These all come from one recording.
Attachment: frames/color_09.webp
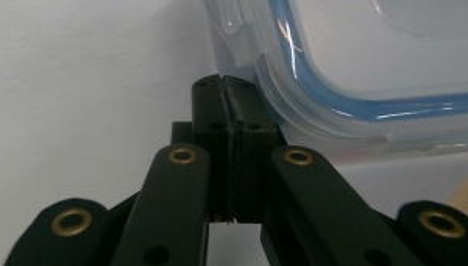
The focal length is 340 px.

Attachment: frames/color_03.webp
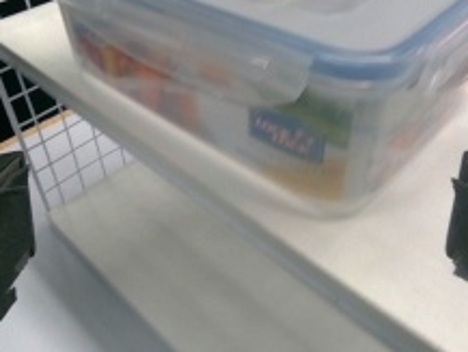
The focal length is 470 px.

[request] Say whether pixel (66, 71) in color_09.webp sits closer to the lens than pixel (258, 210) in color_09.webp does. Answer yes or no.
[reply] no
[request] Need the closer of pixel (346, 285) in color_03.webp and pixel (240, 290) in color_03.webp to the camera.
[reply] pixel (346, 285) in color_03.webp
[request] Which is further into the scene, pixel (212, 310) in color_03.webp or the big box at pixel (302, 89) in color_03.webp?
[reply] pixel (212, 310) in color_03.webp
